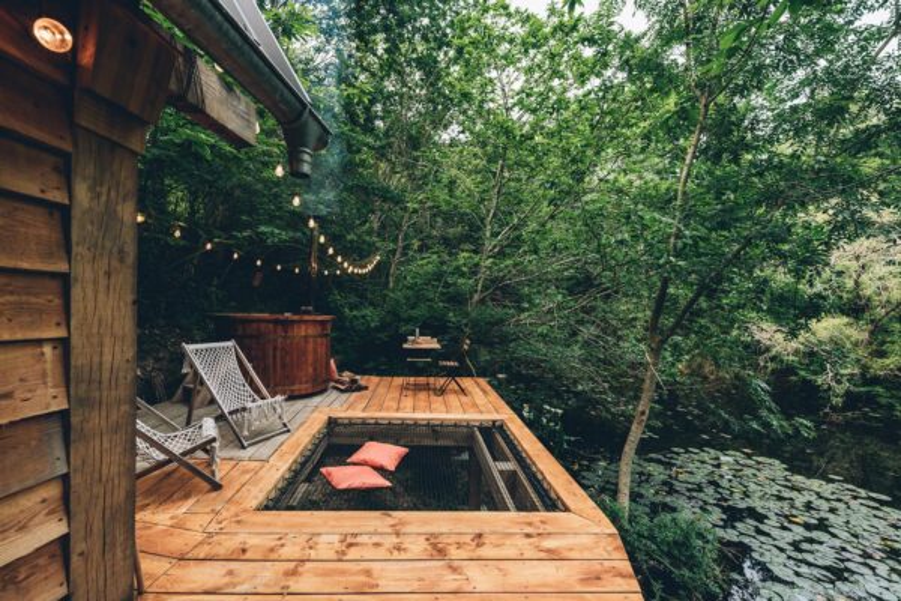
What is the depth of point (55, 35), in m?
1.218
